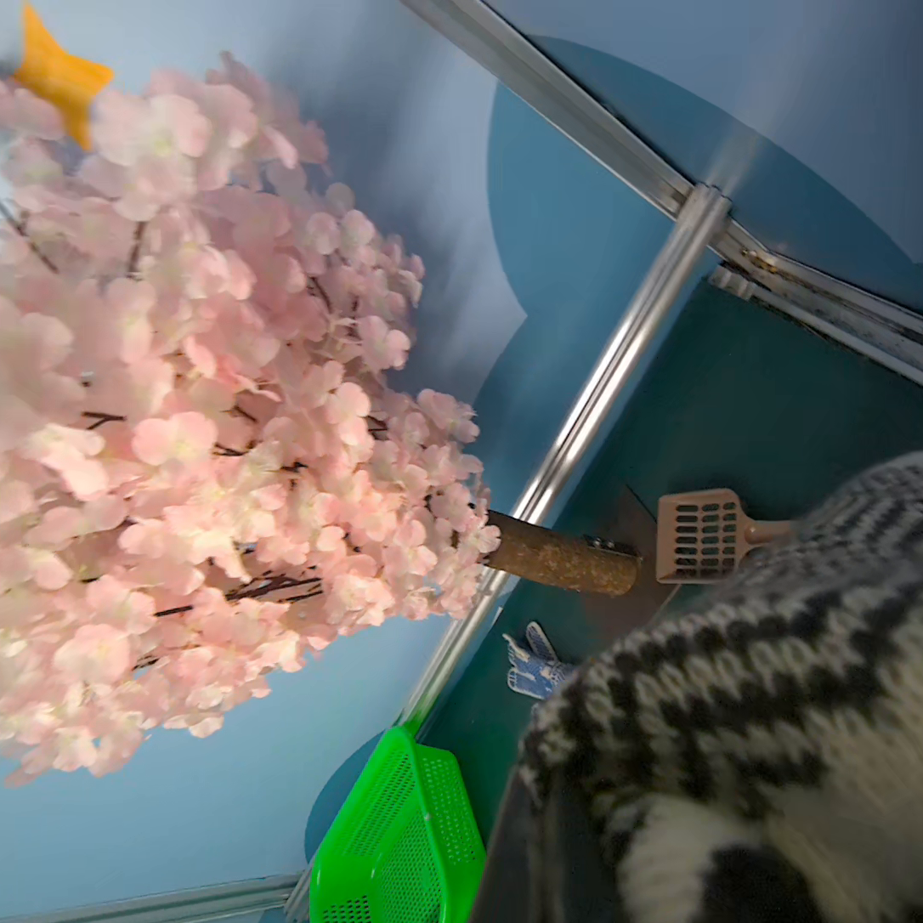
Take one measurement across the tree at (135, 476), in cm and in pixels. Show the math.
Real span ≈ 42.4 cm
Opposite edges: (60, 771), (241, 65)
Apparent span = √((241 − 60)² + (771 − 65)²) = 729 px
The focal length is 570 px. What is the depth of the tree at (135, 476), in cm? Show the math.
Depth = focal length × real span ÷ apparent span = 570 × 42.4 ÷ 729 = 33.2 cm
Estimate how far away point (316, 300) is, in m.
0.42
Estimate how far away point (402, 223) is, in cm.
55.6
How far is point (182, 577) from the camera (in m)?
0.38
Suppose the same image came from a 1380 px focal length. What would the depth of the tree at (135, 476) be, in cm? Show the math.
Depth = focal length × real span ÷ apparent span = 1380 × 42.4 ÷ 729 = 80.3 cm
